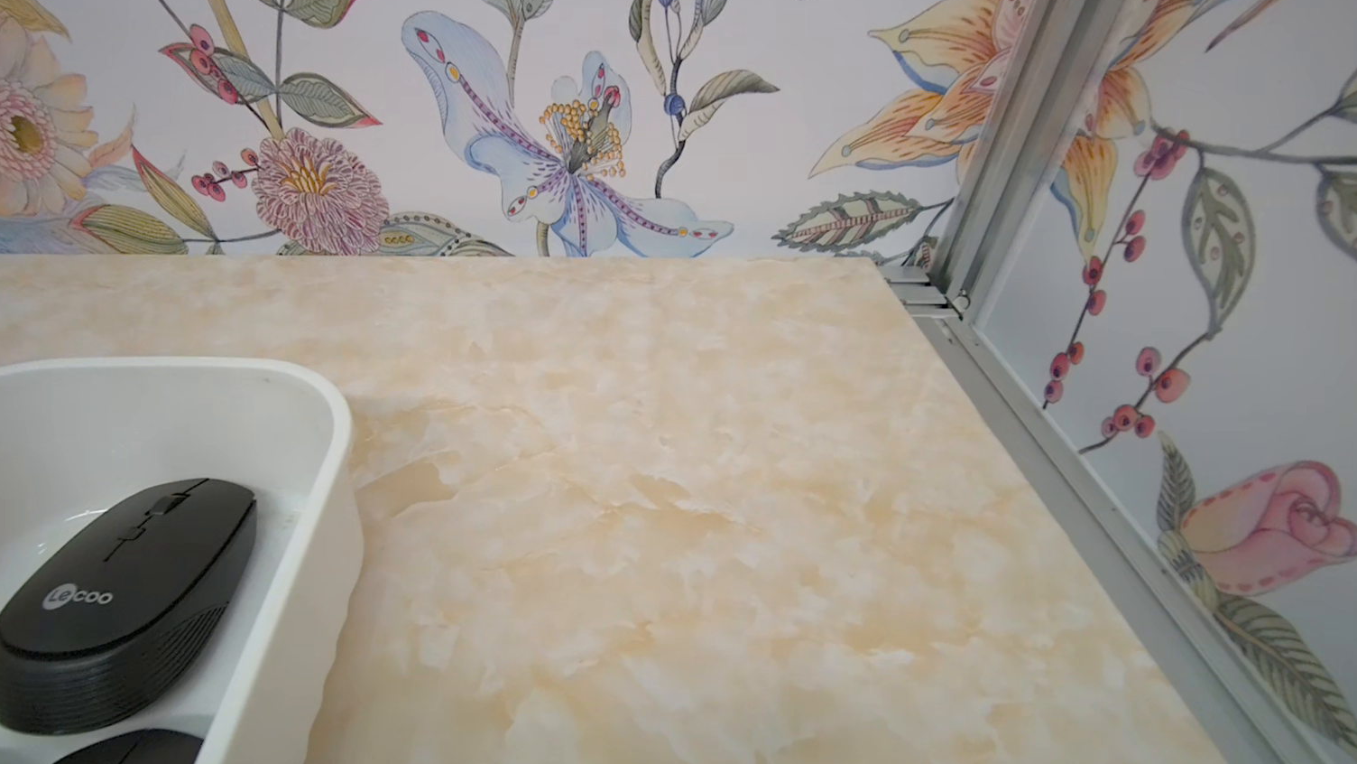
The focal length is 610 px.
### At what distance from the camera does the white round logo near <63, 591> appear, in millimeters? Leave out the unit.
194

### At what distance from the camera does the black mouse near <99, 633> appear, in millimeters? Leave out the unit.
187

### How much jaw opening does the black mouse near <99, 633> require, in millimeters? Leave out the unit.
60

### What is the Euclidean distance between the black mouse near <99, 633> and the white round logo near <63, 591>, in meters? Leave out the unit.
0.022

